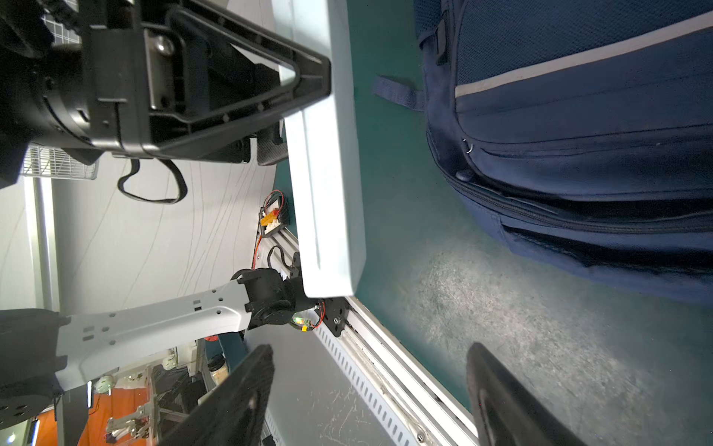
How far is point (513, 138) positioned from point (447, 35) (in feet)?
0.453

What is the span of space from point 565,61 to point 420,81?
200mm

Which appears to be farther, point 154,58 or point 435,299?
point 435,299

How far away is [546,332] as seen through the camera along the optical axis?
248 millimetres

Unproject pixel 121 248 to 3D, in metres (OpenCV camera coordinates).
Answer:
(-0.550, 0.068, 0.557)

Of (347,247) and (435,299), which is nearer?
(347,247)

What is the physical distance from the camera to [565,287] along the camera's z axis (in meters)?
0.237

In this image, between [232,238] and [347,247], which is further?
[232,238]

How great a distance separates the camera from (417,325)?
1.159 feet

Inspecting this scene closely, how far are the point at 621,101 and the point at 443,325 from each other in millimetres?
268

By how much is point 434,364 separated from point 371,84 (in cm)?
40.9

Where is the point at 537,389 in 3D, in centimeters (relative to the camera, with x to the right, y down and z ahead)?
(17.2, 16.4, 25.2)

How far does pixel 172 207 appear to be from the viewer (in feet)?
1.924

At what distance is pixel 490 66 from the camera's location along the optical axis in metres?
0.215

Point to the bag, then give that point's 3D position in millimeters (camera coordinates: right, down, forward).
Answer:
(578, 135), at (151, -54, 178)

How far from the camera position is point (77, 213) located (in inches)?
19.45

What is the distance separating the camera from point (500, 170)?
21.9 centimetres

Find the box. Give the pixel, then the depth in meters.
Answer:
(328, 193), 0.135 meters

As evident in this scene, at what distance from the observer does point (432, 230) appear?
337mm
